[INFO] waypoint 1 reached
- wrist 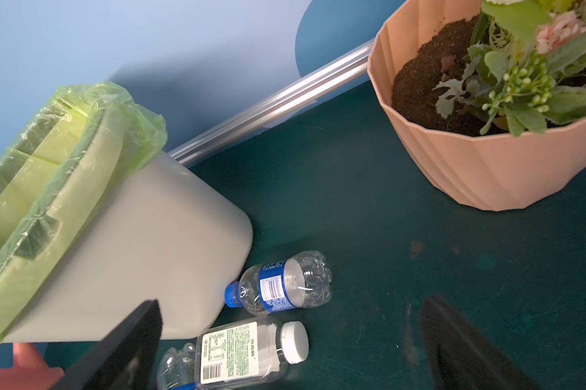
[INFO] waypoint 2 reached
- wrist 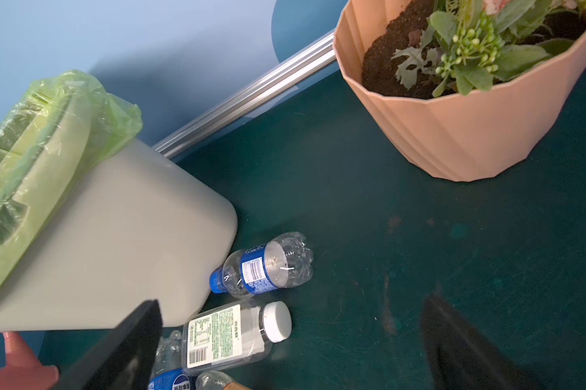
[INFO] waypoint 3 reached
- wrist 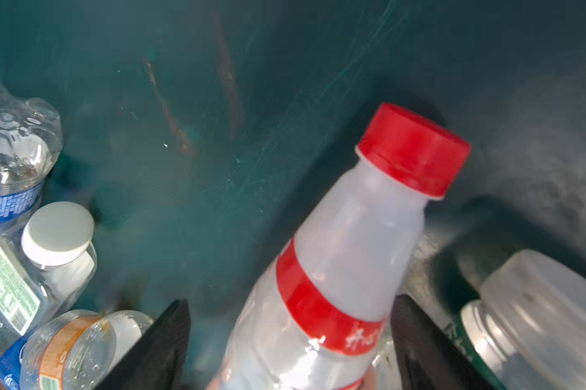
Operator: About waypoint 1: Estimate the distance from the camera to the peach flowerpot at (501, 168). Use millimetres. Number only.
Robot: 212
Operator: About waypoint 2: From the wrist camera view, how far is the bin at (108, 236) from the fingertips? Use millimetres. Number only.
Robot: 273
